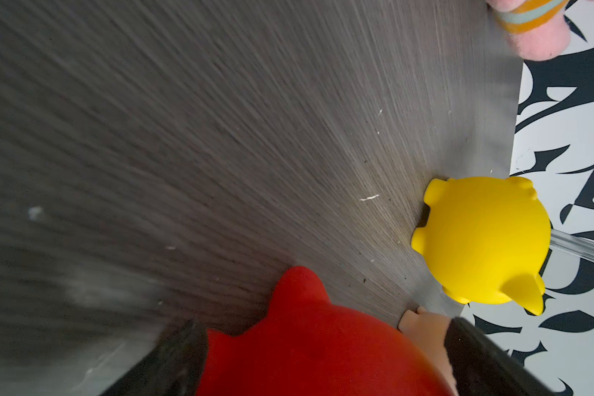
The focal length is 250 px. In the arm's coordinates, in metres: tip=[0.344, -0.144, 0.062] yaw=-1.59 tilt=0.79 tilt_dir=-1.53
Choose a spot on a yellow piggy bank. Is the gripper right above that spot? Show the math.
Yellow piggy bank: pixel (482, 242)
Going straight down, the gripper lands at: (321, 333)
Error right in the image ~ 0.169 m
Error up in the image ~ -0.037 m, ignoring height (the point only appears above the landing spot because of the viewpoint)
Image right, in the arm's axes = (cos(yaw), sin(yaw)) = (cos(-1.59), sin(-1.59)) = (-0.019, -1.000)
Image up, in the arm's axes = (-sin(yaw), cos(yaw)) = (1.000, -0.019)
Move = error right * image right + error up * image up = 0.169 * (-0.019, -1.000) + (-0.037) * (1.000, -0.019) = (-0.040, -0.168) m
Target = tip + move = (0.344, -0.144) + (-0.040, -0.168) = (0.304, -0.312) m
Distance to move = sqrt((-0.040)**2 + (-0.168)**2) = 0.173 m
Lined up (within 0.02 m)? 0.173 >= 0.02, so no
